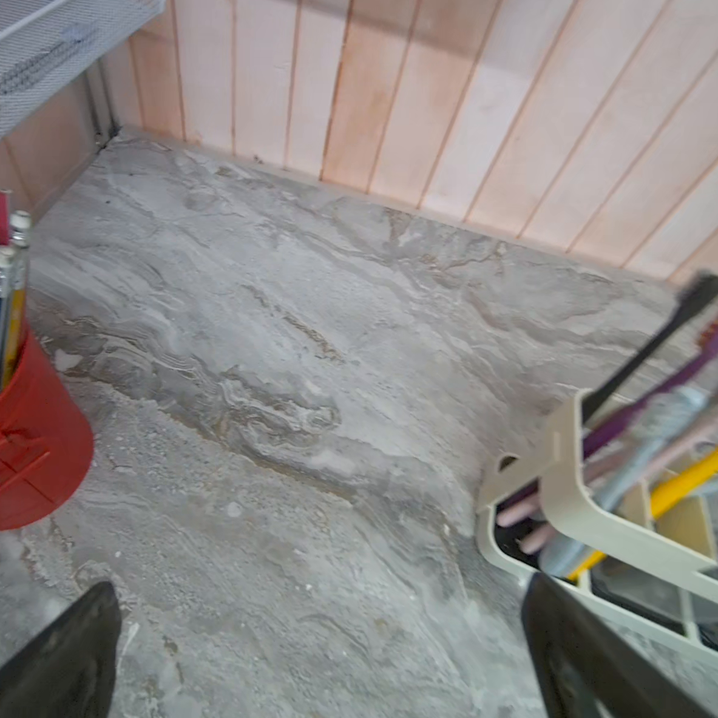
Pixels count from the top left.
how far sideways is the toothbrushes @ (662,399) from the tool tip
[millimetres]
158 mm right

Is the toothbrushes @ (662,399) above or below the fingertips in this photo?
above

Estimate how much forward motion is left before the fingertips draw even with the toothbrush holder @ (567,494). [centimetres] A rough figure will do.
around 10 cm

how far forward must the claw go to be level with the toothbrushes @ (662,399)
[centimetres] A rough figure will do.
around 10 cm

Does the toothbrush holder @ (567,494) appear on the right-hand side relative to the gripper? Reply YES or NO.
YES

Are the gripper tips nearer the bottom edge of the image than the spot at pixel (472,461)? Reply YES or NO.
YES

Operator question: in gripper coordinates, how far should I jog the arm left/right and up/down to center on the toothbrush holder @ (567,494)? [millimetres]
133 mm right, 71 mm down

